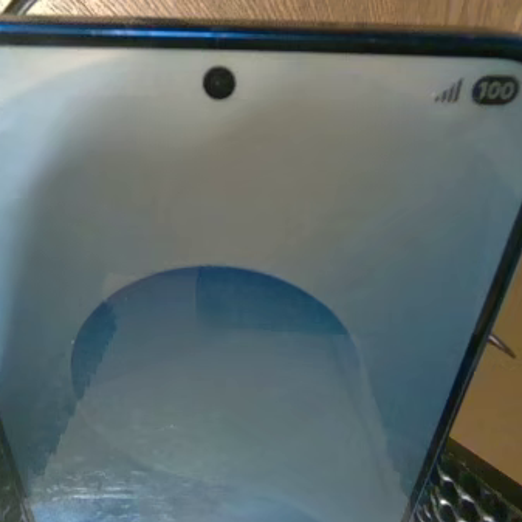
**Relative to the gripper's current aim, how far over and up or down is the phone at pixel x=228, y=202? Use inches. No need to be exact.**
0 inches to the right, 2 inches up

